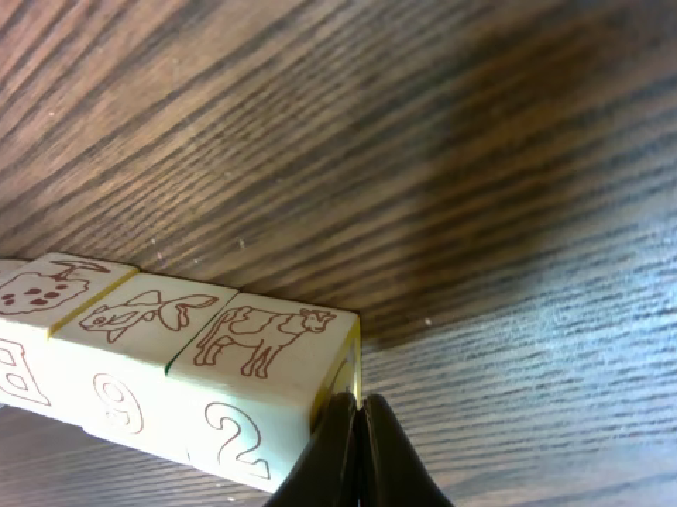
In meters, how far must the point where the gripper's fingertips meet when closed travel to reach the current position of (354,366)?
0.013

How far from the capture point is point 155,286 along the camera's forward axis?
115mm

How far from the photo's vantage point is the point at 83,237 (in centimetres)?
12.4

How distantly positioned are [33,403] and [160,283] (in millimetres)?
42

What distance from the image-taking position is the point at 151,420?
98mm

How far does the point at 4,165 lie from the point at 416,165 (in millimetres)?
108

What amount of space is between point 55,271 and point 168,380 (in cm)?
5.4

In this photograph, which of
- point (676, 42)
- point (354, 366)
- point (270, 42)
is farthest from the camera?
point (354, 366)

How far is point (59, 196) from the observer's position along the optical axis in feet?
0.393

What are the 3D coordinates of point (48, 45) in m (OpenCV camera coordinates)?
(-0.062, -0.045, 0.099)

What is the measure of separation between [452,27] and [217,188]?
0.189 feet

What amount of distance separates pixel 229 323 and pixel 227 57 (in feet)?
0.180

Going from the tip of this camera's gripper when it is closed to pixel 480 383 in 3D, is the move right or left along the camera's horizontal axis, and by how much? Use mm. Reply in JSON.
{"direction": "right", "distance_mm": 28}

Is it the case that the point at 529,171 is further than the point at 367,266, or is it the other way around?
the point at 367,266

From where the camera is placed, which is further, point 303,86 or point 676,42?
point 303,86

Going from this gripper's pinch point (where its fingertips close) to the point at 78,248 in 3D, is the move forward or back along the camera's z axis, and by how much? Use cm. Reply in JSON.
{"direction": "forward", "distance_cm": 3.2}

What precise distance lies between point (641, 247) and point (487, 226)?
2.6 cm

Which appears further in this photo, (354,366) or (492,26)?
(354,366)

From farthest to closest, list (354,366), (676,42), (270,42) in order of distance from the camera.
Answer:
(354,366)
(270,42)
(676,42)

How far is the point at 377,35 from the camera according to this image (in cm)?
7.6

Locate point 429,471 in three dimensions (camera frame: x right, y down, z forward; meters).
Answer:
(0.024, 0.058, 0.120)

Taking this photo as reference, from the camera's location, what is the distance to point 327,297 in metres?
0.105

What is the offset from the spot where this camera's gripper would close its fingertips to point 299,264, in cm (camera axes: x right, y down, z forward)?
(-1.2, -3.2, 0.8)

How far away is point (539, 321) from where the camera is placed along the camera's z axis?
3.53 inches

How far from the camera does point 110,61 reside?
0.096 metres

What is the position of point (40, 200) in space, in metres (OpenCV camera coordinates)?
(-0.079, -0.014, 0.123)

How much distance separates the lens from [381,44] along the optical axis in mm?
76
